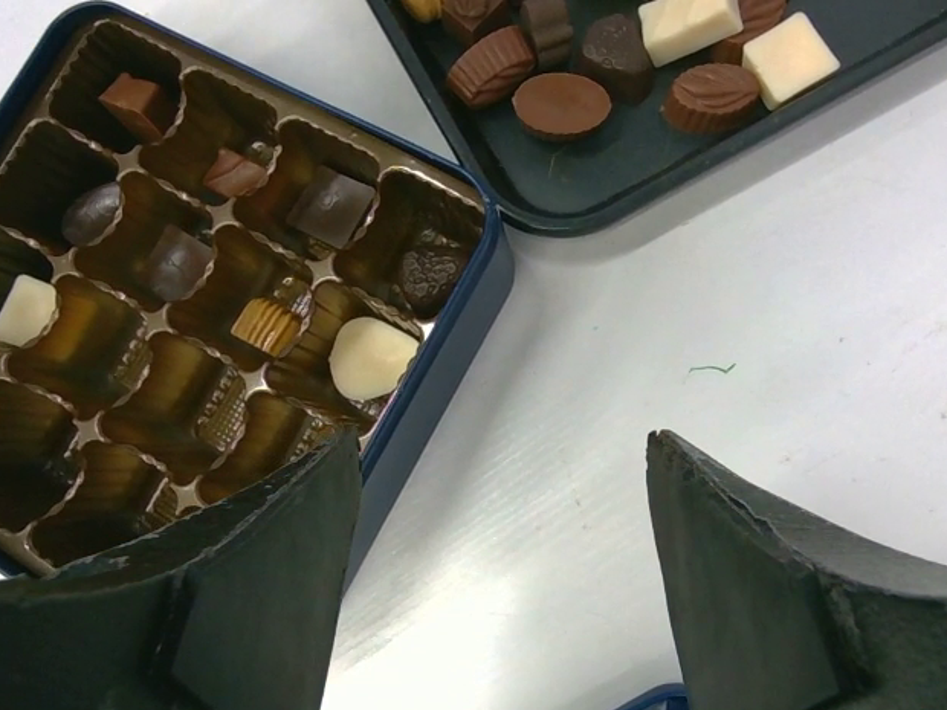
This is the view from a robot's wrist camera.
Seen from the wrist camera, is moving the black tray at pixel (572, 187) toward the gold compartment liner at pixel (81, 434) a move to the right or to the left?
left

To be placed on the black tray at pixel (572, 187), does the gold compartment liner have to go down or up in the frame?
up

